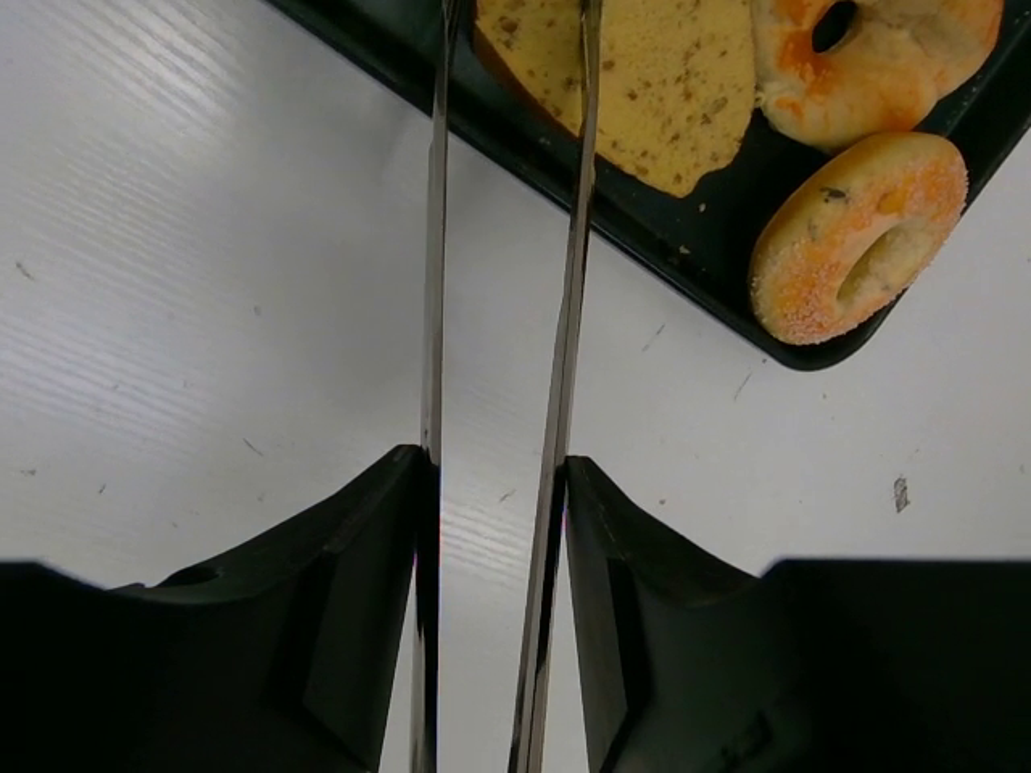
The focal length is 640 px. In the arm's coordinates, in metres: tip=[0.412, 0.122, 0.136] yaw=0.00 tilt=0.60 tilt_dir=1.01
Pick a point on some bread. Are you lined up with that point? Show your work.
Bread: at (679, 60)
Where the gripper would land, going straight down: (401, 329)
Gap right in the image ~ 0.098 m
Gap up in the image ~ 0.096 m
Image right, in the arm's axes = (cos(yaw), sin(yaw)) = (cos(0.00), sin(0.00)) = (1.000, 0.000)
Image up, in the arm's axes = (-sin(yaw), cos(yaw)) = (0.000, 1.000)
Move = gap right * image right + gap up * image up = 0.098 * (1.000, 0.000) + 0.096 * (0.000, 1.000) = (0.098, 0.096) m
Target = tip + move = (0.412, 0.122) + (0.098, 0.096) = (0.510, 0.218) m
Length of the move = sqrt(0.098**2 + 0.096**2) = 0.137 m
Lined up (within 0.02 m)? 0.137 >= 0.02, so no
